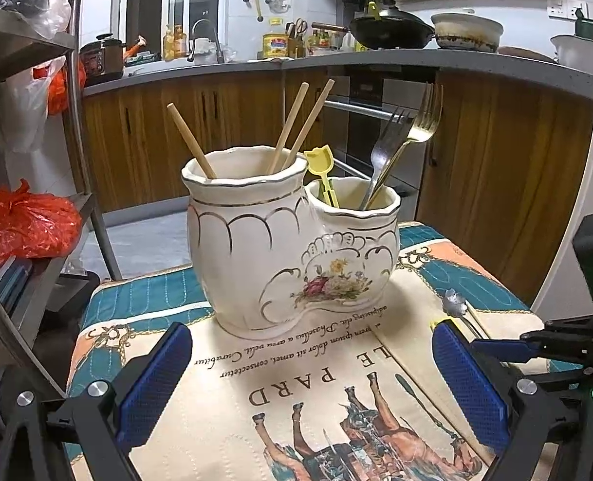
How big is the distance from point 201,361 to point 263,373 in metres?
0.048

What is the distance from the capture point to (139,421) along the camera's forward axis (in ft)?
0.215

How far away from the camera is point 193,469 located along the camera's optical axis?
132mm

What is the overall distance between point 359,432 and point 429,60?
712 millimetres

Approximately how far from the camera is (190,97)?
131.5cm

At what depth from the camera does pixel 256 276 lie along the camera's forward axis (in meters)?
0.185

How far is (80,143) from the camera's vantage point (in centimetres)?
59.5

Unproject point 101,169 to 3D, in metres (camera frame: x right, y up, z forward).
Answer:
(-1.022, 0.372, 1.292)

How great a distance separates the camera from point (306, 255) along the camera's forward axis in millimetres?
200

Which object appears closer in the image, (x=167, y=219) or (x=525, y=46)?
(x=525, y=46)

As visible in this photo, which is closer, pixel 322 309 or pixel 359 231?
pixel 359 231

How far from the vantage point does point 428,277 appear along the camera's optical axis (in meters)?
0.295

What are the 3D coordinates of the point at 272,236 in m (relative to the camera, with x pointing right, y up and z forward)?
(-0.014, 0.002, 0.179)

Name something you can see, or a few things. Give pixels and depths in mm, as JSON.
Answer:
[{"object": "flower-bowled metal spoon", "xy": [454, 306], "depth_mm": 247}, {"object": "two-pot ceramic holder", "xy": [288, 245], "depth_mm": 187}, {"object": "printed cloth", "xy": [225, 435], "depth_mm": 156}, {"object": "yellow tulip spoon", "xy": [323, 172], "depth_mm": 255}]

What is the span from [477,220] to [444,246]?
1.042ft

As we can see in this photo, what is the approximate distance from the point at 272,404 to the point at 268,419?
0.011 meters

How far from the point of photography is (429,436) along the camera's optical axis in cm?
14.8

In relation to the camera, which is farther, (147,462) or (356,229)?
(356,229)
